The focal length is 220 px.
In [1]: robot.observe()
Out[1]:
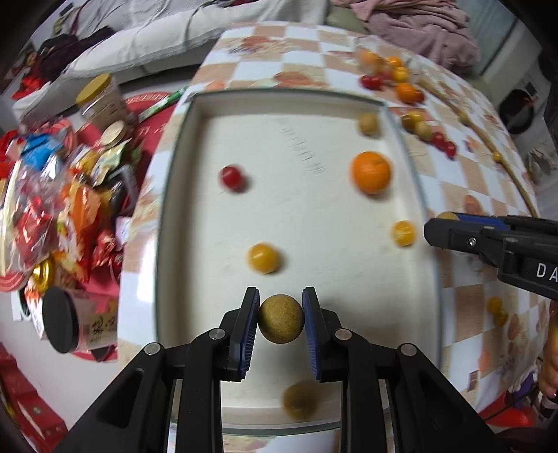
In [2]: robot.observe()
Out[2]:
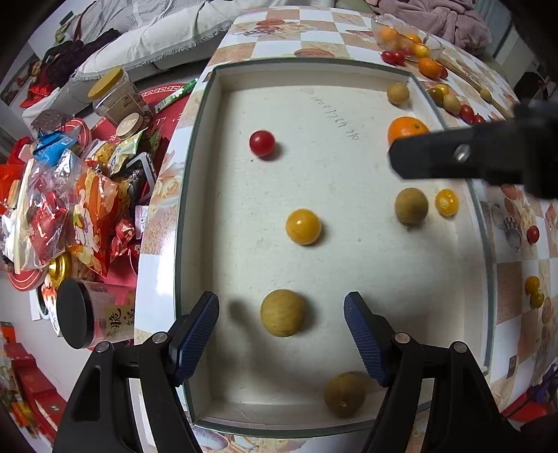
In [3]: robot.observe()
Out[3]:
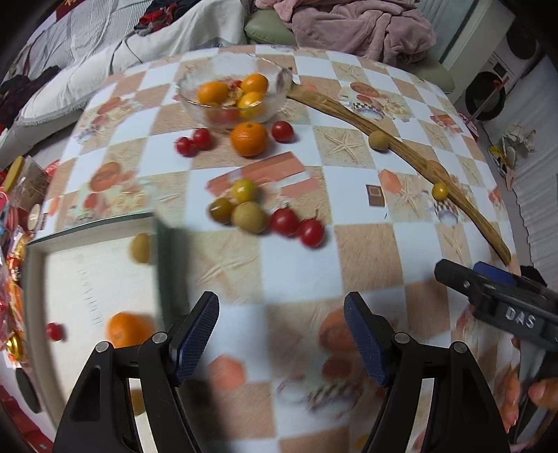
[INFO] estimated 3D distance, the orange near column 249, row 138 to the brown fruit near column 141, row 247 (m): 0.133
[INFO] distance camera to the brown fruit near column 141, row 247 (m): 0.142
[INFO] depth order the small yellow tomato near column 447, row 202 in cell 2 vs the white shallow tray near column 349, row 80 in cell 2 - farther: white shallow tray
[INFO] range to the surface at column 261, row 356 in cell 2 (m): 0.124
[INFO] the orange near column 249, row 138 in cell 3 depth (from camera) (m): 0.181
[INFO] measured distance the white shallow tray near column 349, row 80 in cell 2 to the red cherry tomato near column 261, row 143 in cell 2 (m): 0.134
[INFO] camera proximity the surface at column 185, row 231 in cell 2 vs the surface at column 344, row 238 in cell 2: surface at column 185, row 231 in cell 2
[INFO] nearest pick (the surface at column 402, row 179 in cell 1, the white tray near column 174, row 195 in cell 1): white tray near column 174, row 195 in cell 1
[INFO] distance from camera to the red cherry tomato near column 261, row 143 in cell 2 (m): 0.144
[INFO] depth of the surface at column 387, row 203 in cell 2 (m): 0.145
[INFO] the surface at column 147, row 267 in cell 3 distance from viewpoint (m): 0.159
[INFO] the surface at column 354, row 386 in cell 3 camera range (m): 0.147
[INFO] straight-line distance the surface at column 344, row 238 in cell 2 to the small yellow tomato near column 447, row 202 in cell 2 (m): 0.093
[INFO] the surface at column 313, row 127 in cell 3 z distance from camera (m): 0.227
